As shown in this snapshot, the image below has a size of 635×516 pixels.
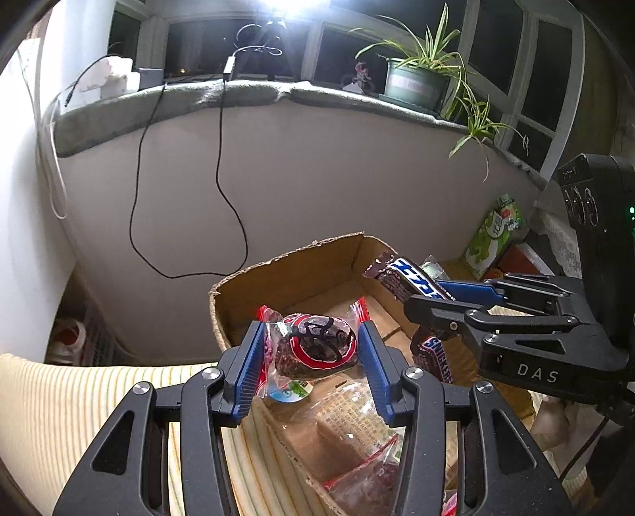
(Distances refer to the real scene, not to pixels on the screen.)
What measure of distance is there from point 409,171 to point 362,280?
33.7 cm

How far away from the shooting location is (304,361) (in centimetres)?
9.9

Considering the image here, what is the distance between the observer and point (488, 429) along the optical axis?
0.144 ft

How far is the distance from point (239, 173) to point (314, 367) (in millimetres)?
356

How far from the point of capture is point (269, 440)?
0.146 m

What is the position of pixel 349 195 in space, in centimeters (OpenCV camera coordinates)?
(7.3, -13.7, 47.3)

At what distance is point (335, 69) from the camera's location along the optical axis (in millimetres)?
840

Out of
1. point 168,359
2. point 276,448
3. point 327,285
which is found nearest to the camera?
point 276,448

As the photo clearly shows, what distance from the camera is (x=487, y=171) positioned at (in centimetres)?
52.6

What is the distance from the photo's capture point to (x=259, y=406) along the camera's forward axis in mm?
116

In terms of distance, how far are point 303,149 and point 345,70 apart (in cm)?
84.8

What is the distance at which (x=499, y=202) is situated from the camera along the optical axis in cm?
61.2

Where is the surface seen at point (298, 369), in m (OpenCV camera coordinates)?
(-0.006, 0.046, 0.100)

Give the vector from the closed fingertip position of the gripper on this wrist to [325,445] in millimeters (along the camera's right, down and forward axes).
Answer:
(10, 101, 14)

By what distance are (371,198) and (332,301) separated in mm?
320

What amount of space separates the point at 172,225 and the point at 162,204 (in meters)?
0.046

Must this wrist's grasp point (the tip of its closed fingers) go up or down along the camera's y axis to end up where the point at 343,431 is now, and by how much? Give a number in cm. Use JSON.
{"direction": "down", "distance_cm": 7.4}

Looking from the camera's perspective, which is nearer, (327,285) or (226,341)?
(226,341)

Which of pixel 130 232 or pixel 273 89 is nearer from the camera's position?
pixel 273 89

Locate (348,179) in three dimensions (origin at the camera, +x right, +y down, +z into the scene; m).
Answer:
(0.069, -0.161, 0.447)

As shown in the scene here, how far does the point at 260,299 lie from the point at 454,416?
0.574 ft

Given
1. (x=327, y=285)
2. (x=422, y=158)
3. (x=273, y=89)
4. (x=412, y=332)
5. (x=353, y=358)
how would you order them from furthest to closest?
(x=422, y=158) > (x=273, y=89) > (x=327, y=285) > (x=412, y=332) > (x=353, y=358)

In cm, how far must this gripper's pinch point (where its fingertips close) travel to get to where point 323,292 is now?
12.5

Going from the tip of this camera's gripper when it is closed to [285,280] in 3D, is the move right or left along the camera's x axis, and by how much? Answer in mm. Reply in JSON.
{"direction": "left", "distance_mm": 24}

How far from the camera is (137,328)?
52.2 centimetres

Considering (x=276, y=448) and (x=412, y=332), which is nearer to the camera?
(x=276, y=448)

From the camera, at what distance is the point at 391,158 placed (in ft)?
1.436
